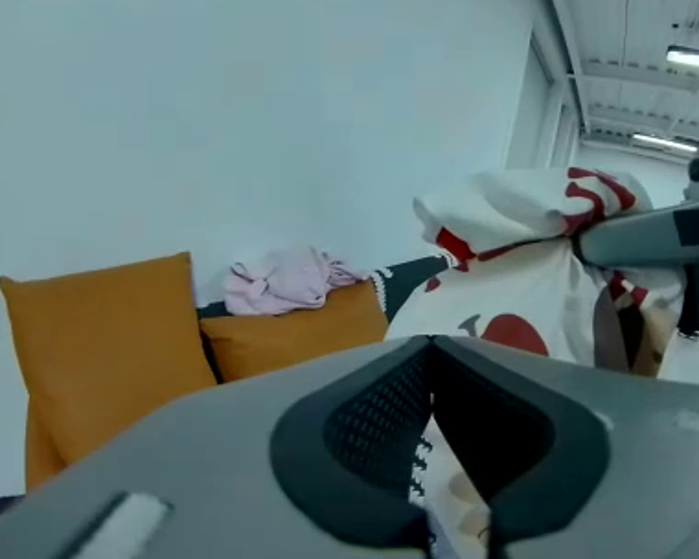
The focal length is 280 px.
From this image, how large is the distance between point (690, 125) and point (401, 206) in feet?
16.385

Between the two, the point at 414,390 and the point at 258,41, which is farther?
the point at 258,41

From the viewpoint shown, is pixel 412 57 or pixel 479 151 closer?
pixel 412 57

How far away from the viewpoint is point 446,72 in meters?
0.875

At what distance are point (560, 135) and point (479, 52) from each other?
2.860 metres

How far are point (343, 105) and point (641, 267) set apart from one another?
2.675 feet

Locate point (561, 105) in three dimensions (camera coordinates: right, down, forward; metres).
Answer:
(2.463, -2.042, 2.211)

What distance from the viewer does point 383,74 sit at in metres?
0.733

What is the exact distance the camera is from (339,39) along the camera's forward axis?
0.607 metres

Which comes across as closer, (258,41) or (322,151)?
(258,41)

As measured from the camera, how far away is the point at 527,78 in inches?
67.57

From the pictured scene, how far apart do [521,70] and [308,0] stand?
1532 mm

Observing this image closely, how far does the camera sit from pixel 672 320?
0.301ft

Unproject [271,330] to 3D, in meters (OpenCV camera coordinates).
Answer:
(-0.171, 0.112, 0.648)

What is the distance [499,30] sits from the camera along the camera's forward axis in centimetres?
93.9

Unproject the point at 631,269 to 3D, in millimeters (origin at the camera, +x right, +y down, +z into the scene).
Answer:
(146, 4, 99)

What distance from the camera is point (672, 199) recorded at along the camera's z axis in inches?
99.08

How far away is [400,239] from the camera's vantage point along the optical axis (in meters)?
1.107

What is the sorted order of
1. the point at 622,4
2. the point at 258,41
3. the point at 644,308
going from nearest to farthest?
the point at 644,308
the point at 258,41
the point at 622,4

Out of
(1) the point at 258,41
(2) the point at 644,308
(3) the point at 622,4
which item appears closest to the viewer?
(2) the point at 644,308

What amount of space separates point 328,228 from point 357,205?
0.422ft

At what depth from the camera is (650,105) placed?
1.802 meters

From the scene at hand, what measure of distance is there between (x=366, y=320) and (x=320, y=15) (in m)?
0.842
